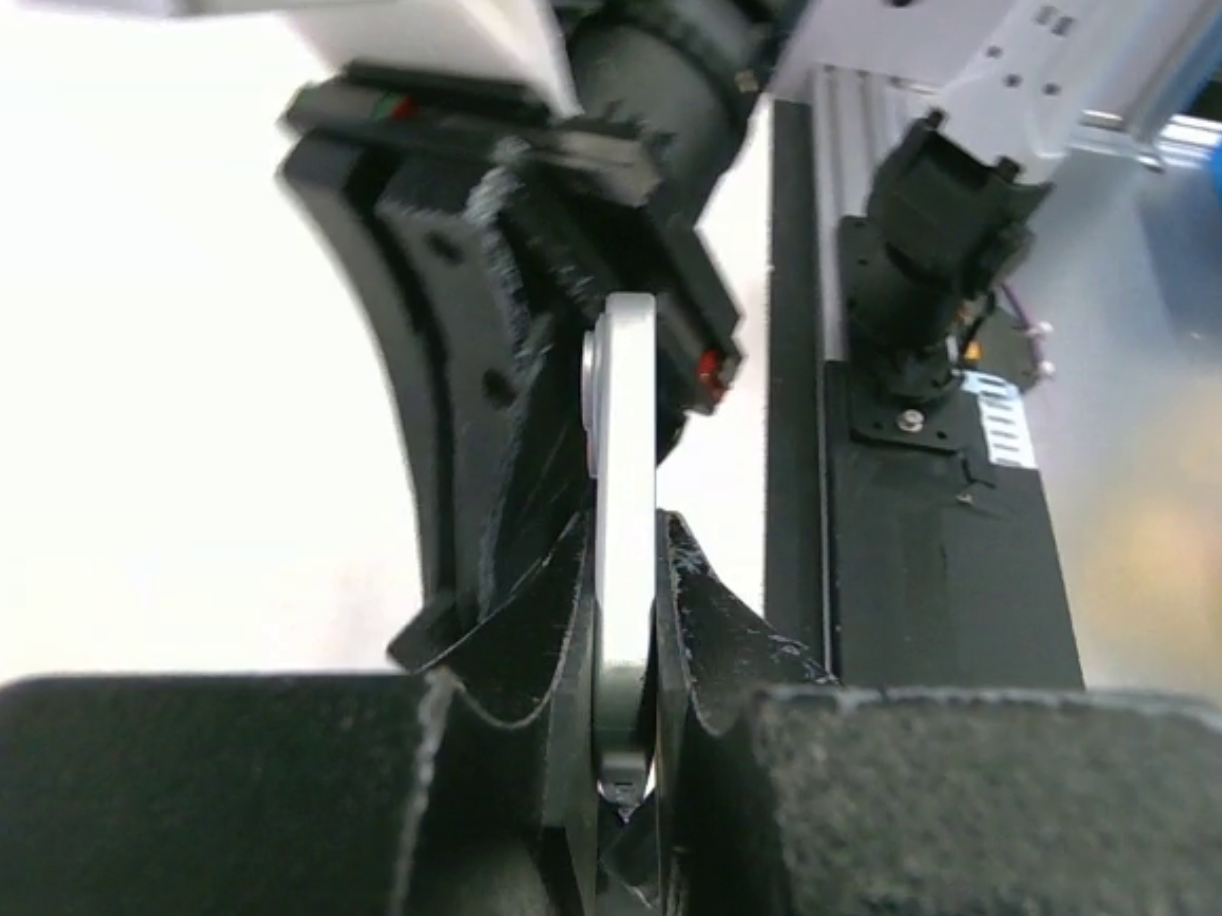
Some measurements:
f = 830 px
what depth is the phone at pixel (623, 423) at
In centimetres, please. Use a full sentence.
The distance between the lens and the phone at pixel (623, 423) is 11.2 cm.
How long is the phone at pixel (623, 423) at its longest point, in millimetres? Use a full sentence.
From one end to the other, the phone at pixel (623, 423) is roughly 70 mm.
